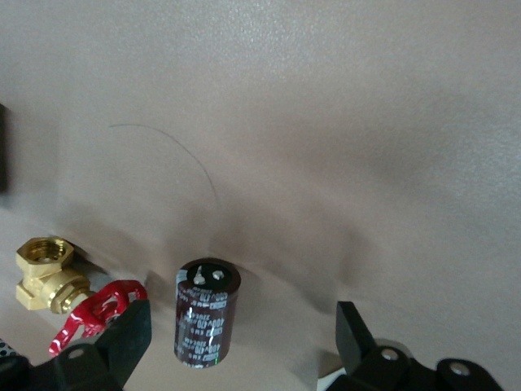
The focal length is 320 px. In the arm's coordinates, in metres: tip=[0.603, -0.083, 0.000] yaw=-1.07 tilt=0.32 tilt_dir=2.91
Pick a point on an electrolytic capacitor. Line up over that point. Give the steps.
Electrolytic capacitor: pixel (207, 322)
Where the gripper would land: (246, 310)
Error right in the image ~ -0.011 m
Error up in the image ~ 0.014 m, after correcting for the viewing angle (in raw pixels, the point is below the landing spot)
Image right, in the arm's axes = (cos(yaw), sin(yaw)) = (cos(-1.07), sin(-1.07)) = (0.480, -0.877)
Image up, in the arm's axes = (-sin(yaw), cos(yaw)) = (0.877, 0.480)
Move = error right * image right + error up * image up = -0.011 * (0.480, -0.877) + 0.014 * (0.877, 0.480) = (0.007, 0.016) m
New position = tip + move = (0.603, -0.083) + (0.007, 0.016) = (0.610, -0.067) m
Length of the move = sqrt(0.007**2 + 0.016**2) = 0.017 m
Lined up to begin with (within 0.02 m)? 0.017 < 0.02, so yes
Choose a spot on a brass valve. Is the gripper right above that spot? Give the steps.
Brass valve: pixel (70, 297)
Where the gripper would land: (246, 310)
Error right in the image ~ -0.091 m
Error up in the image ~ 0.011 m
Image right, in the arm's axes = (cos(yaw), sin(yaw)) = (cos(-1.07), sin(-1.07)) = (0.480, -0.877)
Image up, in the arm's axes = (-sin(yaw), cos(yaw)) = (0.877, 0.480)
Move = error right * image right + error up * image up = -0.091 * (0.480, -0.877) + 0.011 * (0.877, 0.480) = (-0.034, 0.085) m
New position = tip + move = (0.603, -0.083) + (-0.034, 0.085) = (0.569, 0.002) m
Length of the move = sqrt((-0.034)**2 + 0.085**2) = 0.092 m
Lined up (within 0.02 m)? 0.092 >= 0.02, so no
